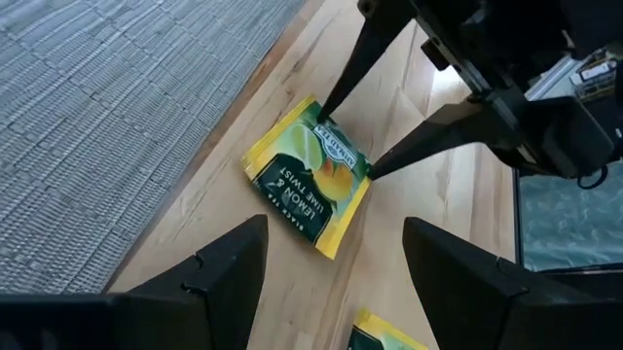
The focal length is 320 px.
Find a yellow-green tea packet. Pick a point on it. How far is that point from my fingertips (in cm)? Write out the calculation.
Where the fingertips would meet: pixel (342, 233), depth ≈ 11.0 cm
Yellow-green tea packet: pixel (306, 165), depth ≈ 17.1 cm
Ahead = object depth - fingertip depth = 17.1 - 11.0 = 6.1 cm
Right of the fingertips ≈ -1.4 cm
Down from the fingertips ≈ -2.6 cm
Total distance = sqrt(ahead^2 + right^2 + down^2) = sqrt(6.1^2 + (-1.4)^2 + (-2.6)^2) = 6.8 cm
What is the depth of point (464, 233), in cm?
28.0
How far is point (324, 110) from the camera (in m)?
0.190
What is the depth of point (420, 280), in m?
0.094
